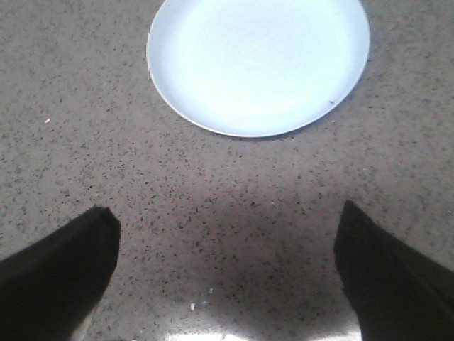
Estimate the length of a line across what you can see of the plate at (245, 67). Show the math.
Physical size ≈ 17.3 cm
Opposite edges: (149, 68), (363, 68)
Size in the image = 363 − 149 = 214 px
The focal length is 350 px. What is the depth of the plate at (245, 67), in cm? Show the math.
Distance from the camera = focal length × physical size ÷ size in the image = 350 × 17.3 ÷ 214 = 28.3 cm
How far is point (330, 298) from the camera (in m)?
0.228
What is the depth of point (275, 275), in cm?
23.8
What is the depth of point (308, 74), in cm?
29.2
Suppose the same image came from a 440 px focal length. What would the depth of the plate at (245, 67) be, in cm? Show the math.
Distance from the camera = focal length × physical size ÷ size in the image = 440 × 17.3 ÷ 214 = 35.6 cm
